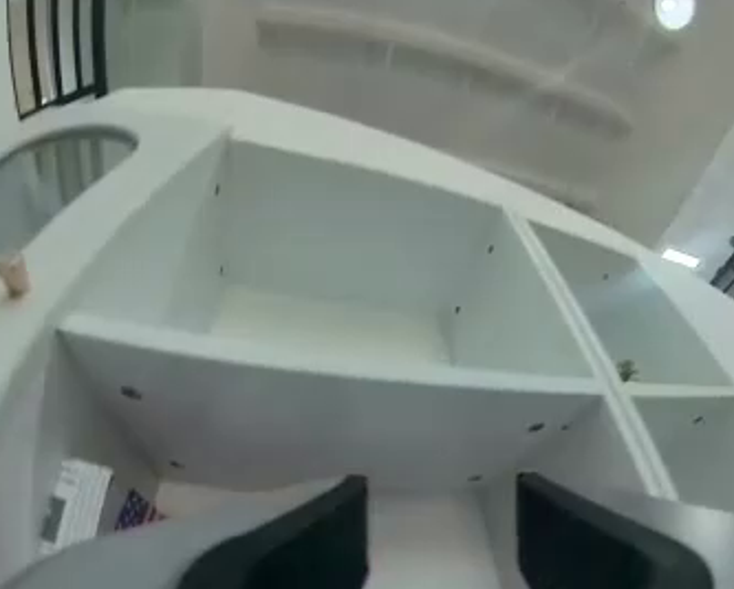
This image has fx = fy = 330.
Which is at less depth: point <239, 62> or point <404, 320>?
point <404, 320>

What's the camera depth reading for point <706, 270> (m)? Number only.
3.47

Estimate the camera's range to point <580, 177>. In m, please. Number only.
4.00

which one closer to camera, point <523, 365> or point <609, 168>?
point <523, 365>

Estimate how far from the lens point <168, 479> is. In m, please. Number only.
0.32

